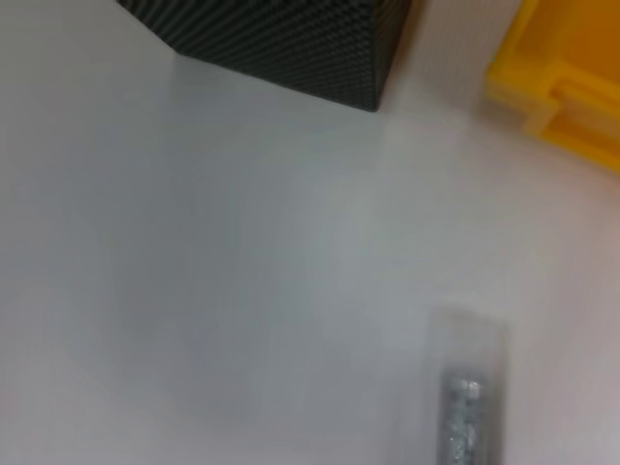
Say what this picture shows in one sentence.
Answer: A pale surface seen from close up, with a dark textured object at the top, part of a yellow plastic object at the upper right and a blurry translucent item at the bottom.
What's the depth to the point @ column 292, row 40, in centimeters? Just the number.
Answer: 14
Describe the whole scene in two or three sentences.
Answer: Most of the view is a plain, pale grey-white surface. A black object with a ridged or mesh-like texture sits at the top edge, and a yellow-orange plastic object is partly visible in the upper right corner. Near the bottom, right of centre, is a blurry, clear-looking item with something greyish inside it.
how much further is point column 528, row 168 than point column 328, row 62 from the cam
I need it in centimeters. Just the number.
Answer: 4
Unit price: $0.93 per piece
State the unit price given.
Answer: The unit price is $0.93 per piece.
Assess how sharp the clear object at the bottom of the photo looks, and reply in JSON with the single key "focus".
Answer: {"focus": "blurry"}
